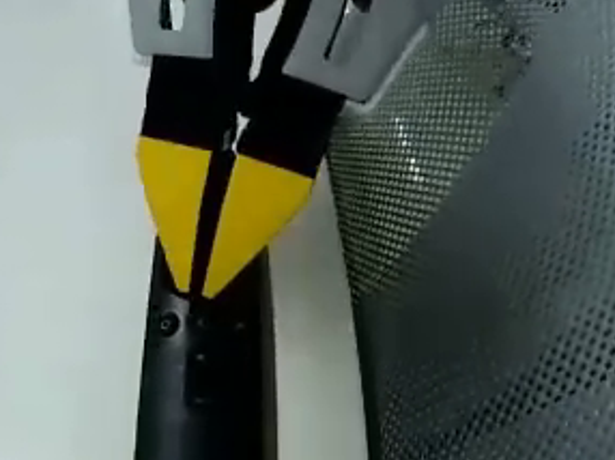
The depth of pixel column 117, row 54 minus the depth of pixel column 304, row 392 comes out to 11.4 centimeters.
Compared with the slim black remote control @ column 201, row 426, pixel column 65, row 155 is farther from the lens by 7.8 centimeters.
Taking depth into account, pixel column 117, row 54 and pixel column 97, row 181 are 12.0 centimeters apart.
Measured from the camera, pixel column 97, row 181 is 18.4 centimeters away.
